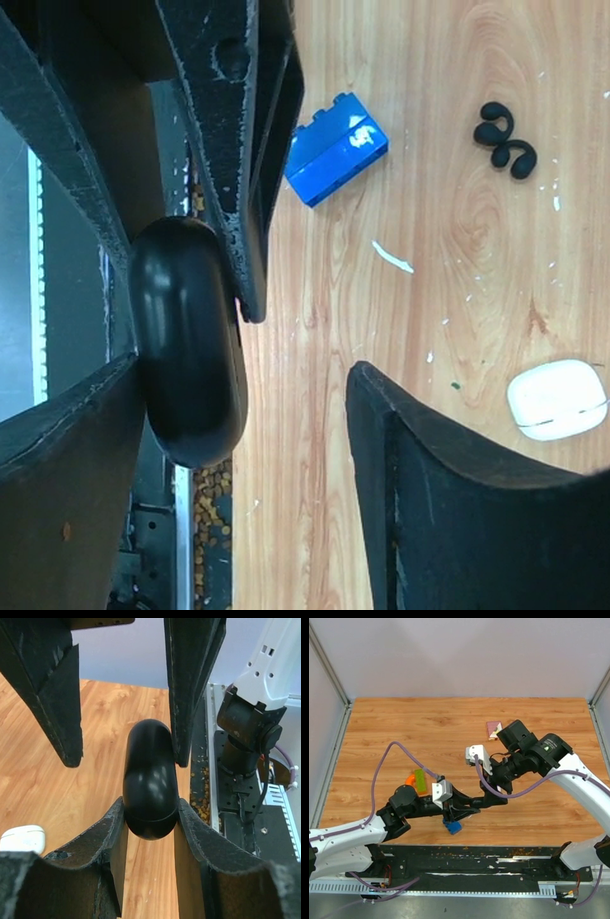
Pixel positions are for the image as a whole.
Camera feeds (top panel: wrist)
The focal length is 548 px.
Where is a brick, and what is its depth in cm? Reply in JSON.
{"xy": [337, 148], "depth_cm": 33.6}
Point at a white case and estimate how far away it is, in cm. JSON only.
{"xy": [560, 398], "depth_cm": 33.0}
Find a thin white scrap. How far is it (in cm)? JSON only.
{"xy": [392, 258], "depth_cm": 36.6}
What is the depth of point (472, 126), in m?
0.348
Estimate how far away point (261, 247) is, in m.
0.160
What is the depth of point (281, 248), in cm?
38.2
